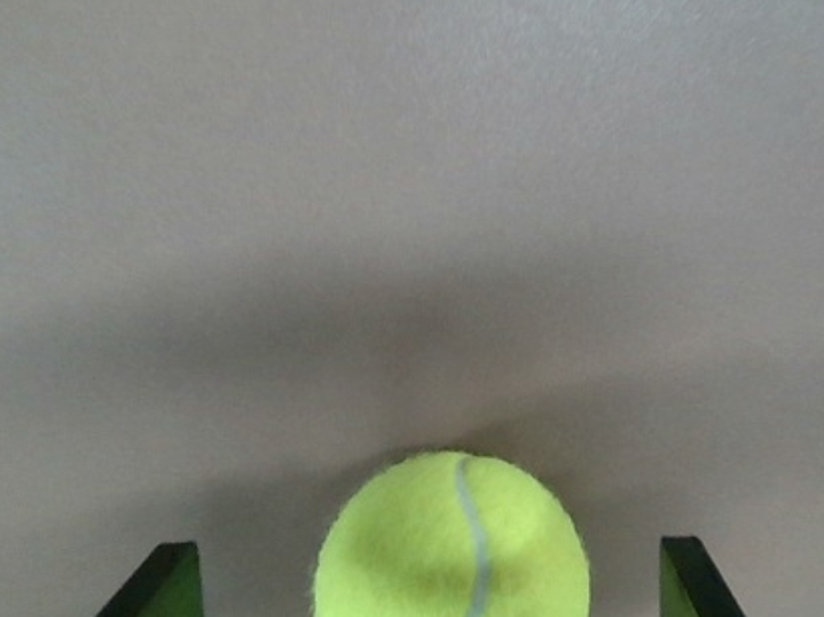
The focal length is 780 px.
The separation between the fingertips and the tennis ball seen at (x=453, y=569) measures 0.2 inches.
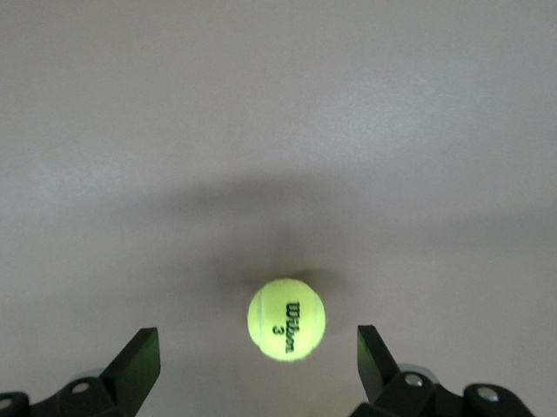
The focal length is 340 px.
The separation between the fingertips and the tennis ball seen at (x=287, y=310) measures 4.3 inches.
